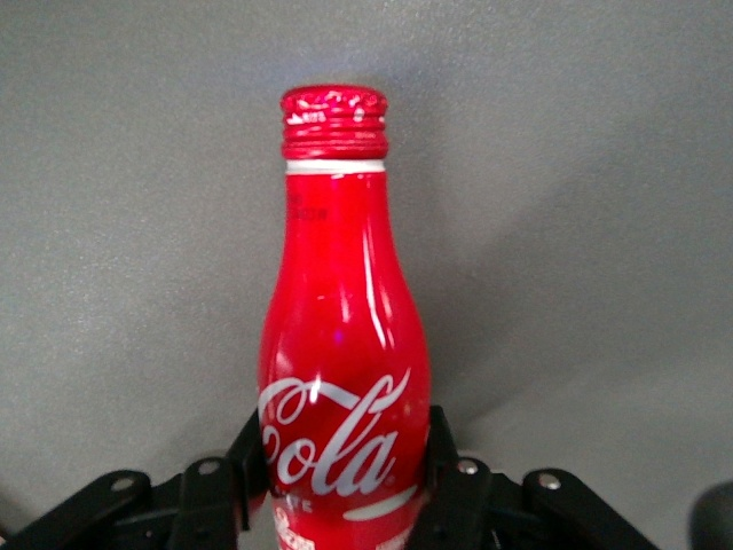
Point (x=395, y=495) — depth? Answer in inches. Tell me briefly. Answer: The z-distance from the camera to point (x=395, y=495) is 4.7 in.
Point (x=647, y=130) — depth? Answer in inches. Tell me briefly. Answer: The z-distance from the camera to point (x=647, y=130) is 5.7 in.
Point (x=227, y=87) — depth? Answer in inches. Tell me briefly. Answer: The z-distance from the camera to point (x=227, y=87) is 5.5 in.
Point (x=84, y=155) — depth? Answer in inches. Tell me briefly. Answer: The z-distance from the camera to point (x=84, y=155) is 5.7 in.
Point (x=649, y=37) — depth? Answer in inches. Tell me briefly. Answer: The z-distance from the camera to point (x=649, y=37) is 5.5 in.
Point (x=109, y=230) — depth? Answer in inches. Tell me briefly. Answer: The z-distance from the camera to point (x=109, y=230) is 5.9 in.
